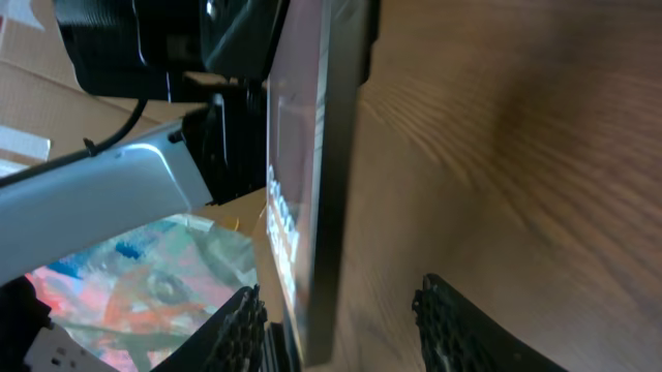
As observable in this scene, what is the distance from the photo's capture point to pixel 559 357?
232 mm

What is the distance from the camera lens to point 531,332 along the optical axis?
0.252 metres

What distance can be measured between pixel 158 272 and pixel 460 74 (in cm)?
88.1

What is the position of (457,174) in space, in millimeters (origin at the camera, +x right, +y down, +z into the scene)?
(141, -11, 365)

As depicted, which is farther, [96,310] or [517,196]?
[96,310]

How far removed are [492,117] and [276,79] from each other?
0.300 m

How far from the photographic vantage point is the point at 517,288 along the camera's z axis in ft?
0.888

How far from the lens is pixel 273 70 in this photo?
0.421 ft

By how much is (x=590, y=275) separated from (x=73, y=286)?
107.3 centimetres

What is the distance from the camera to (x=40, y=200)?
20.3 centimetres

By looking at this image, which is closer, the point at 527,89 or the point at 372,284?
the point at 527,89

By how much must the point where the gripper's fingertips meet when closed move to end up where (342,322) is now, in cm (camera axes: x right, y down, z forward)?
(2.0, 15.0, 35.2)

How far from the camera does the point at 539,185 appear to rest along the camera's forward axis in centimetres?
28.4

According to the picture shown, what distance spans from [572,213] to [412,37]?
392 mm

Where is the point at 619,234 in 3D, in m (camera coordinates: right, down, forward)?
(0.198, 0.034, 0.226)

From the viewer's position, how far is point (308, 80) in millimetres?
76

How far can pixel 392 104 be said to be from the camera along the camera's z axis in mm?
527

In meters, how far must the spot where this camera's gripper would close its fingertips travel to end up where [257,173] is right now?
0.154

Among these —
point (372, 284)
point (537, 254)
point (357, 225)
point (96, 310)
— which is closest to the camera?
point (537, 254)

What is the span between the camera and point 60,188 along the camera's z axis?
0.203 m

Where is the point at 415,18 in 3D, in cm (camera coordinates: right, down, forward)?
(14.5, -27.7, 55.6)

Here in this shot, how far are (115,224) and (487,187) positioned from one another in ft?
1.041

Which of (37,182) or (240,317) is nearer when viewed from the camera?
(240,317)

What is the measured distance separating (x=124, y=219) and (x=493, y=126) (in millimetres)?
342

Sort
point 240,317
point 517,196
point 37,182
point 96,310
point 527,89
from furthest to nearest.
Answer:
point 96,310 > point 527,89 > point 517,196 > point 37,182 > point 240,317

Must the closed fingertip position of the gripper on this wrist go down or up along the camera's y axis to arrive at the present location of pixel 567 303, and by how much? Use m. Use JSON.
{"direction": "down", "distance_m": 0.051}

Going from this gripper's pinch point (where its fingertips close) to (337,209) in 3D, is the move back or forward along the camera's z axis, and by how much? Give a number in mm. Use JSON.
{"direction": "back", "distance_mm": 20}
